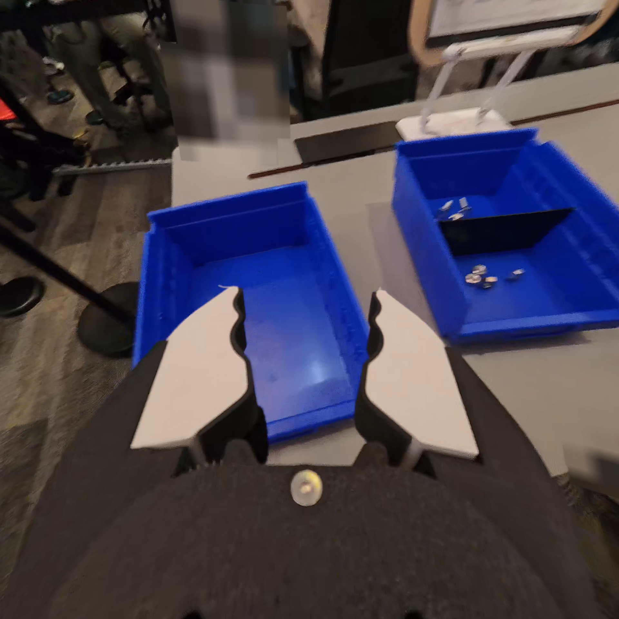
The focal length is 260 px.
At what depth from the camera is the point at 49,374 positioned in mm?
1141

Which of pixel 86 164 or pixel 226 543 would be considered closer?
pixel 226 543

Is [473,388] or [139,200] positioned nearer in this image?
[473,388]

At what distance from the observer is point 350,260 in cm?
41.1

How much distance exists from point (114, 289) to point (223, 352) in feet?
4.844

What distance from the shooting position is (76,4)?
3.585 ft

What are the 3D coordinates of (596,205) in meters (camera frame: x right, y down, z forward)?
(0.349, -0.127, 0.316)

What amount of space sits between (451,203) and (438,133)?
0.228 meters

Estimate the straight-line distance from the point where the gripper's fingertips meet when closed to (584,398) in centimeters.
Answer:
36.6

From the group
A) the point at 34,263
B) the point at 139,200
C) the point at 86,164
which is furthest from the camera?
the point at 86,164

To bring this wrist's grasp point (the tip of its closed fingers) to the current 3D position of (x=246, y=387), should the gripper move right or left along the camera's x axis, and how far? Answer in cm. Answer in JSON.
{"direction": "left", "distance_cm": 1.7}

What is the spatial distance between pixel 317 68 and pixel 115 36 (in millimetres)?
1546

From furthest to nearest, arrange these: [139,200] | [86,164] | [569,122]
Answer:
[86,164], [139,200], [569,122]

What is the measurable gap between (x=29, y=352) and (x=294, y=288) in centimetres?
152.6

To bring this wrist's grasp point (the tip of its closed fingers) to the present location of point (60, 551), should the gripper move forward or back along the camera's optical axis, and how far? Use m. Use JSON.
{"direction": "back", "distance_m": 0.100}

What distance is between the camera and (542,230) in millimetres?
367

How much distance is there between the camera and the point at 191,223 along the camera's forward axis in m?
0.354

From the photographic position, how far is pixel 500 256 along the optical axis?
1.308ft

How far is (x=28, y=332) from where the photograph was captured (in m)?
1.247

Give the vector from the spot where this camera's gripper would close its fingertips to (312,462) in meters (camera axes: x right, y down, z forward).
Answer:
(0.004, 0.174, 0.135)

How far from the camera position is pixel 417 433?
0.063 meters

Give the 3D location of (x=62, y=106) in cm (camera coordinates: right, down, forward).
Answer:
(-230.1, -189.5, 242.1)

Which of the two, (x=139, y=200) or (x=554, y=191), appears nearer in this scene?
(x=554, y=191)

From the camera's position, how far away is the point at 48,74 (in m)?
2.747

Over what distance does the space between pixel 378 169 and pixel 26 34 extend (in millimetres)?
2925

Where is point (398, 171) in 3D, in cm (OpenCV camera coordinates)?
(13.5, -20.8, 39.3)

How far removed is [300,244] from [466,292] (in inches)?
10.07
